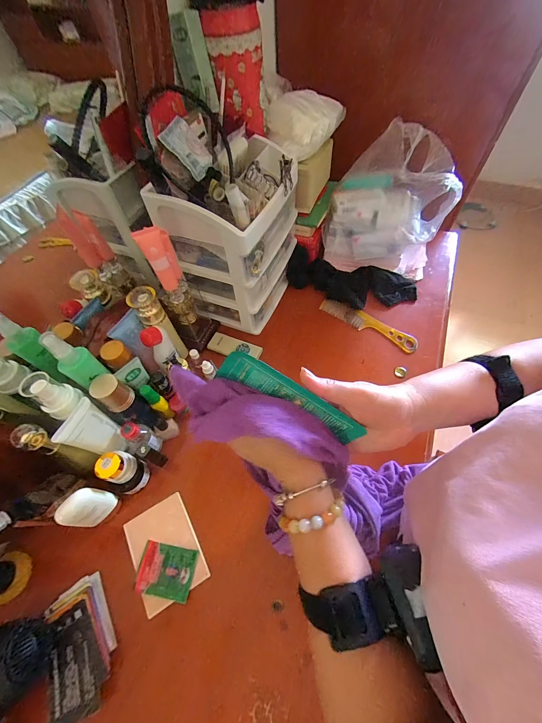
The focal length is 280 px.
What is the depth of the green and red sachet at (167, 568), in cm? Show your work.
Endpoints: (138, 566), (193, 578)
True size ≈ 7.7 cm
Size in the image = √((193 - 138)² + (578 - 566)²) = 56 px
Distance from the camera = focal length × true size / size in the image = 280 × 7.7 / 56 = 38.5 cm
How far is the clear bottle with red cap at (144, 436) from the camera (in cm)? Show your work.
Endpoints: (124, 424), (159, 451)
True size ≈ 6.9 cm
Size in the image = √((159 - 124)² + (451 - 424)²) = 44 px
Distance from the camera = focal length × true size / size in the image = 280 × 6.9 / 44 = 43.9 cm
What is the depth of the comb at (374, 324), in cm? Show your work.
Endpoints: (322, 301), (417, 349)
True size ≈ 22.3 cm
Size in the image = √((417 - 322)² + (349 - 301)²) = 106 px
Distance from the camera = focal length × true size / size in the image = 280 × 22.3 / 106 = 58.9 cm
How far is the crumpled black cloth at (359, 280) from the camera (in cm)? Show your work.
Endpoints: (288, 261), (416, 300)
True size ≈ 29.8 cm
Size in the image = √((416 - 288)² + (300 - 261)²) = 134 px
Distance from the camera = focal length × true size / size in the image = 280 × 29.8 / 134 = 62.3 cm
